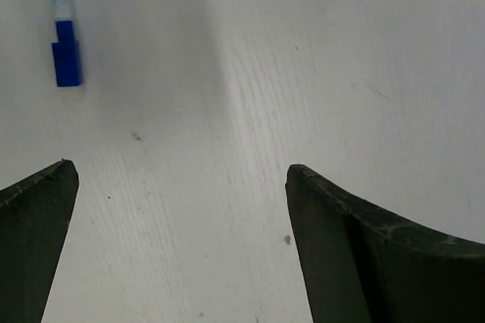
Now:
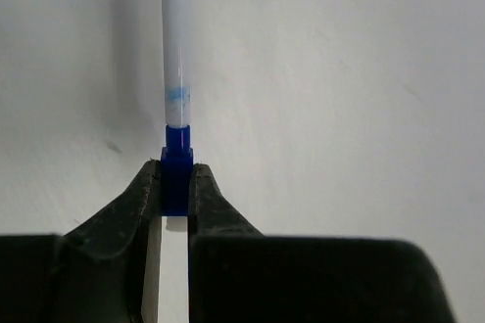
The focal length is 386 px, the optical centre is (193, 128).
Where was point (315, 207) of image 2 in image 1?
hidden
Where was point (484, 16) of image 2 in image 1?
[444, 39]
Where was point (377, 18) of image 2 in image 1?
[351, 41]
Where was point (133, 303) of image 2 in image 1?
on the gripper
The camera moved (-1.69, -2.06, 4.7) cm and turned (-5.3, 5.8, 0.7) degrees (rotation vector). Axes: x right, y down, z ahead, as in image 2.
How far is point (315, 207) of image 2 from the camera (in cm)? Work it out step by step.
Match in image 1: hidden, so can't triangulate
Depth ≈ 20.7 cm
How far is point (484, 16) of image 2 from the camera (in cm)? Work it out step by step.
Match in image 1: (444, 39)
Lens distortion: small
With the camera's turn undone = (444, 39) rotated by (5.3, -5.8, -0.7) degrees = (396, 4)
Disparity in x = 396 - 484 = -88 px
Pixels from centre = 396 - 193 = 203 px
Depth = (focal length · move right - pixels from centre · move ahead) / disparity = (386 · (-1.69) - 203 · 4.7) / (-88) = (-652.34 - 954.1) / (-88) = -1606.44 / (-88) = 18.3 cm
